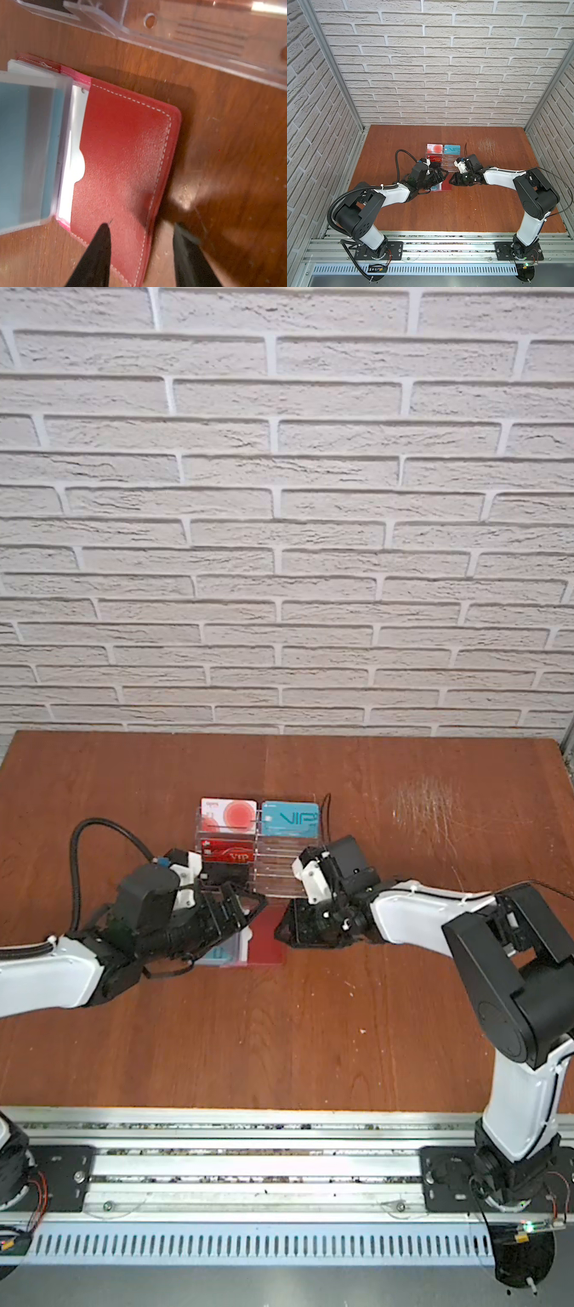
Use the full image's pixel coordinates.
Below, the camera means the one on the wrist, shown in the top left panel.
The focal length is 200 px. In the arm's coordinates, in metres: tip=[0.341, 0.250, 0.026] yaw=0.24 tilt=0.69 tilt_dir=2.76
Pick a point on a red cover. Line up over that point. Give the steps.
Red cover: pixel (124, 155)
Spot straight below the gripper: (149, 224)
Offset right in the picture ≈ -0.015 m
Offset up in the picture ≈ 0.031 m
Picture right, in the arm's axes = (cos(yaw), sin(yaw)) = (cos(0.24), sin(0.24)) = (0.971, 0.238)
Picture up, in the arm's axes = (-sin(yaw), cos(yaw)) = (-0.238, 0.971)
Move = offset right · picture right + offset up · picture up = -0.015 · (0.971, 0.238) + 0.031 · (-0.238, 0.971) = (-0.022, 0.027) m
Target = tip + move = (0.341, 0.250) + (-0.022, 0.027) = (0.319, 0.277) m
Distance to move = √((-0.022)² + 0.027²) = 0.035 m
Already lined up (within 0.02 m)? 0.035 ≥ 0.02, so no
